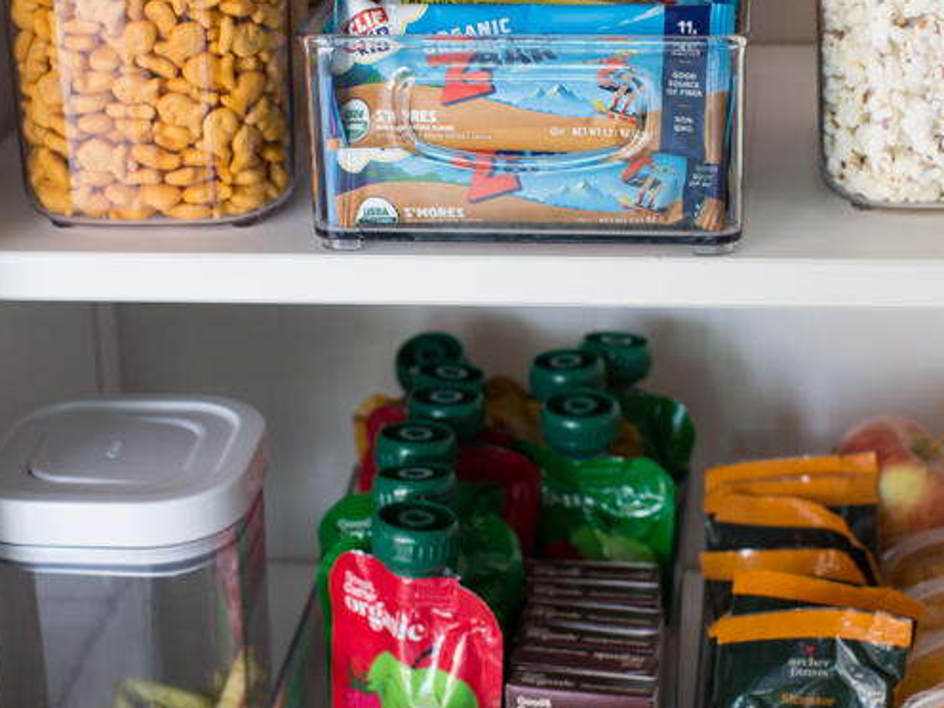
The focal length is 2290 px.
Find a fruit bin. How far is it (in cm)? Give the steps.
Location: (522, 136)
Edge pixels: (313, 120), (743, 147)
Apparent span = √((743 − 313)² + (147 − 120)²) = 431 px
Actual span ≈ 15.2 cm
Depth = focal length × actual span / apparent span = 2290 × 15.2 / 431 = 80.8 cm
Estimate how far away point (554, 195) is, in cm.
81.3
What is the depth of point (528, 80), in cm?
80.0
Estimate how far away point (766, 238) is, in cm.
83.3
